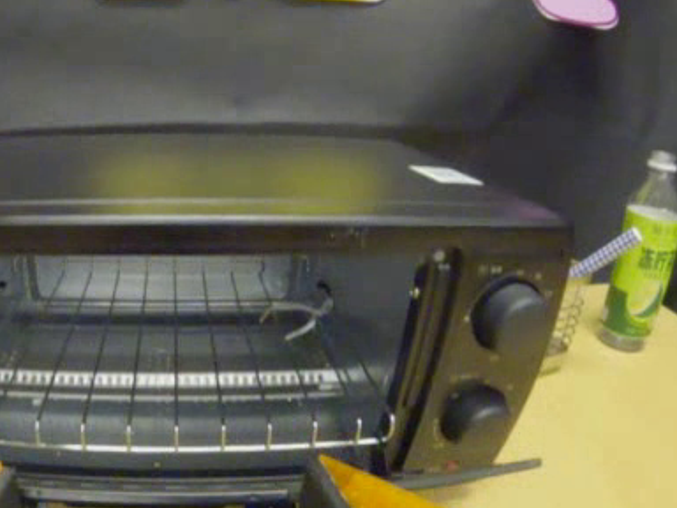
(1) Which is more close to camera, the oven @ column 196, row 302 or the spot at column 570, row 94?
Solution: Should be the oven @ column 196, row 302.
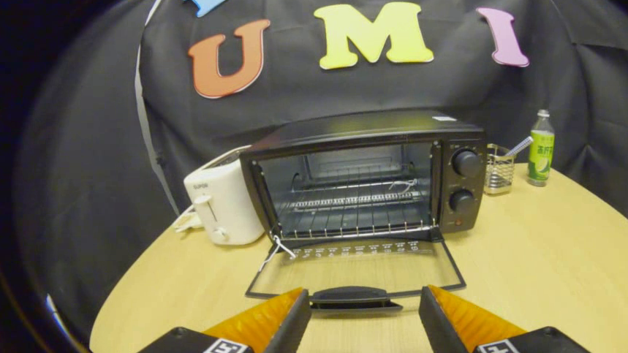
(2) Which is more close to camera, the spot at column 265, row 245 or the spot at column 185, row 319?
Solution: Should be the spot at column 185, row 319.
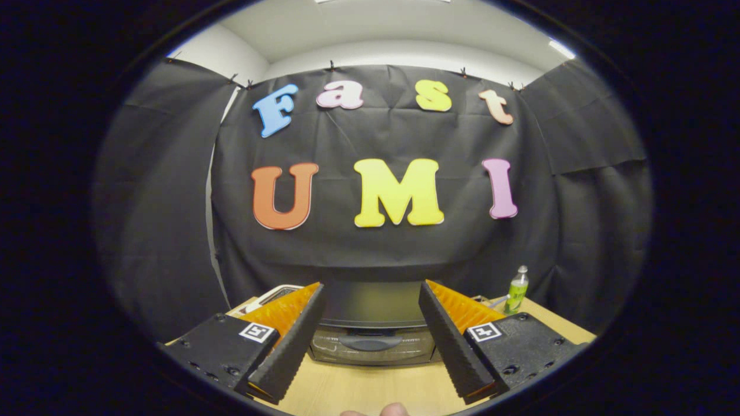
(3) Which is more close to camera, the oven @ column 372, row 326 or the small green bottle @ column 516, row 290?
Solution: Should be the oven.
